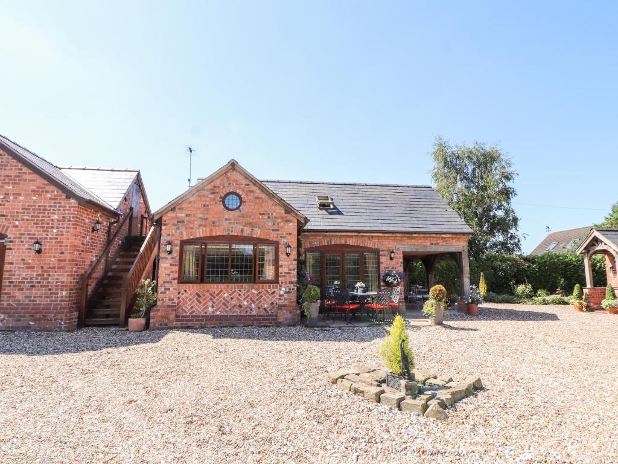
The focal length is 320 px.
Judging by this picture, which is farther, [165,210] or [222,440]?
[165,210]

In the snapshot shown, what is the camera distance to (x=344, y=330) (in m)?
9.56

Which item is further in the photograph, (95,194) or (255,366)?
(95,194)

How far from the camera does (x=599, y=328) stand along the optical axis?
10.0 meters

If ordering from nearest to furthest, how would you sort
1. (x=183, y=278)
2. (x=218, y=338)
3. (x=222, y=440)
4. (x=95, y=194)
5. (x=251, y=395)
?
(x=222, y=440) → (x=251, y=395) → (x=218, y=338) → (x=183, y=278) → (x=95, y=194)

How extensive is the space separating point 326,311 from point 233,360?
19.9 ft

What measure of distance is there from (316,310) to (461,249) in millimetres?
7540

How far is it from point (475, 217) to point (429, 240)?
13.0 metres

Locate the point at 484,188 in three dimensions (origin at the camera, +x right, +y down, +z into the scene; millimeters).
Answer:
(13428, -3351, 24625)

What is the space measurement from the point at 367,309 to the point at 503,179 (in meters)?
19.0

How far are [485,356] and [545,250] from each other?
3513 cm

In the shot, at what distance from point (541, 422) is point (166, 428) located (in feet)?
14.0

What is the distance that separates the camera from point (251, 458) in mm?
3029

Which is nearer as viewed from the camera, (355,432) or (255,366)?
(355,432)

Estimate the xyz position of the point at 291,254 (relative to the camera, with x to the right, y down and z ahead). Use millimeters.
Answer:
(-568, 747, 10617)

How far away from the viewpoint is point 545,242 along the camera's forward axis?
3616cm

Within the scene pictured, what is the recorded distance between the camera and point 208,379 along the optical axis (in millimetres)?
5230

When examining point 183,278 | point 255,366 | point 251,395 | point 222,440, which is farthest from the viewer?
point 183,278

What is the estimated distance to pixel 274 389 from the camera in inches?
187

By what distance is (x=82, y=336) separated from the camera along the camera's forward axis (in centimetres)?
861

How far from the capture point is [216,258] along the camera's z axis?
10.3 m

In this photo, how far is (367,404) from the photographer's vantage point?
423 cm

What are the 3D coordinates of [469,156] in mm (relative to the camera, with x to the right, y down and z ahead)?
(12560, -5937, 25203)
